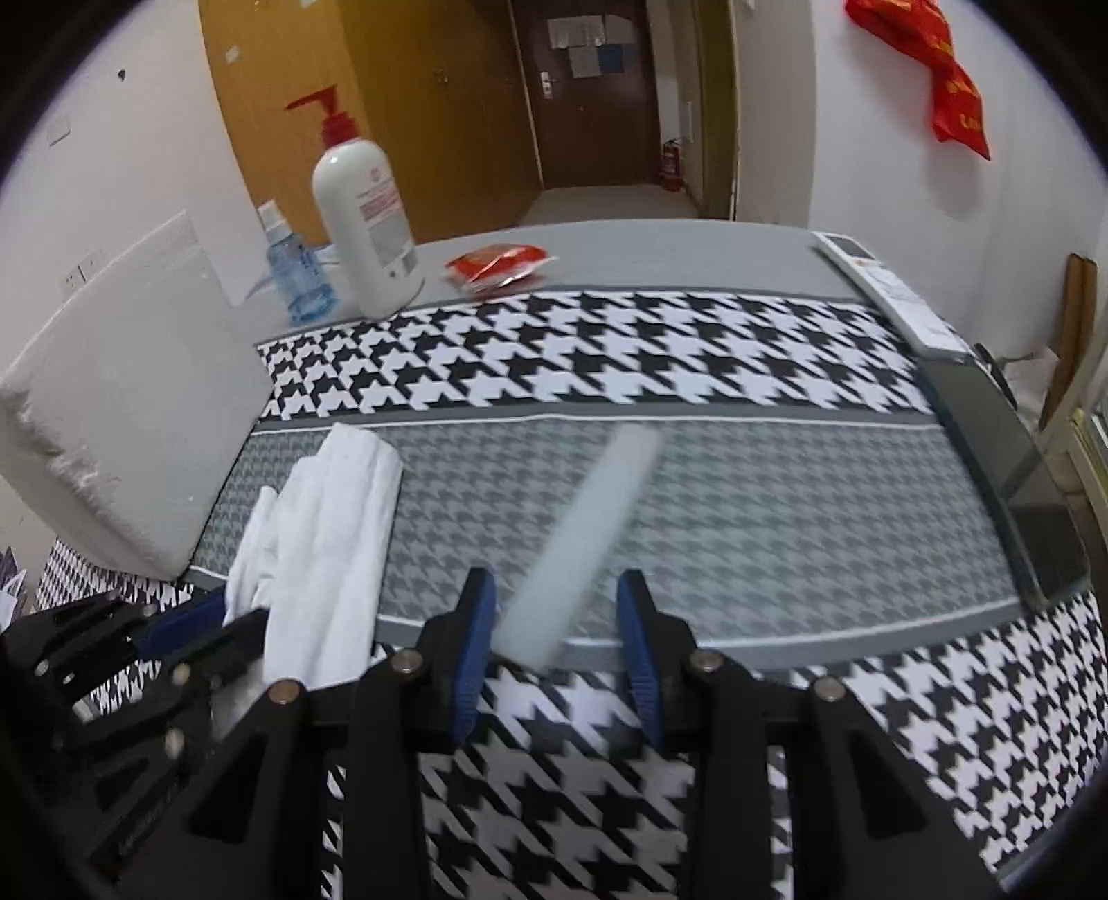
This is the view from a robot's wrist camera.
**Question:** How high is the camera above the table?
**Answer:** 14.0 cm

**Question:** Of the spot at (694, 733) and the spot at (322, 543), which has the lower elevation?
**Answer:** The spot at (322, 543)

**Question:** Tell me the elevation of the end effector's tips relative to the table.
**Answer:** 1.7 cm

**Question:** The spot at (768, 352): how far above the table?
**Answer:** 0.0 cm

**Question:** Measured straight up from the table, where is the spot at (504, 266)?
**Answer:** 2.1 cm

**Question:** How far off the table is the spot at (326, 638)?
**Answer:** 1.6 cm

